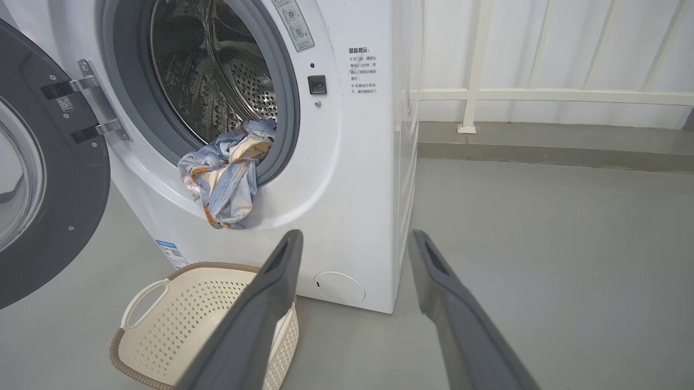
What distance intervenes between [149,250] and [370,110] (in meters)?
0.802

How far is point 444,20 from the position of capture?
83.5 cm

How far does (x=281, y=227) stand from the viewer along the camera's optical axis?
1.459 feet

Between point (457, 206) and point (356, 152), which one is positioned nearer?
point (356, 152)

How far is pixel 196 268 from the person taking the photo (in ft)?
1.718

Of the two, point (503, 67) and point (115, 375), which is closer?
point (115, 375)

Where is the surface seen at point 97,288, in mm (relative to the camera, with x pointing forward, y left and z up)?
(675, 652, -250)

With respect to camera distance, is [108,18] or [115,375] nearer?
[108,18]

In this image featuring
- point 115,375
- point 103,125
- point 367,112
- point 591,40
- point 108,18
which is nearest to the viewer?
point 367,112

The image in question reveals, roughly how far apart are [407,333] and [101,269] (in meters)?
0.843

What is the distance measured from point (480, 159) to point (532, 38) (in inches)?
15.77

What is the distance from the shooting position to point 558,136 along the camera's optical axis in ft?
2.881

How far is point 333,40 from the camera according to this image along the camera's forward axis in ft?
0.856

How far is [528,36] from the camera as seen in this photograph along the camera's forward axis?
2.640 feet

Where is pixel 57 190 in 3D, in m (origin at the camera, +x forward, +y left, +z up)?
(0.381, 0.434, 0.005)

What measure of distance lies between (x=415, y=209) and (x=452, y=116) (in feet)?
1.571

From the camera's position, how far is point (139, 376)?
14.38 inches

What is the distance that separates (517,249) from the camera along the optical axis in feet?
1.995

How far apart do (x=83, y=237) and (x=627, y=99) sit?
1439 mm

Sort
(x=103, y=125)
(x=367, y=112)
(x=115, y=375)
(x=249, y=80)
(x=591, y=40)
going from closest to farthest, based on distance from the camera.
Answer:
(x=367, y=112), (x=103, y=125), (x=115, y=375), (x=249, y=80), (x=591, y=40)

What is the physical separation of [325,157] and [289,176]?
7.5 centimetres

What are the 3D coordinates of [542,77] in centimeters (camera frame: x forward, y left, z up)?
(86.4, -65.1, 38.6)

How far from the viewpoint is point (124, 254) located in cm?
76.6
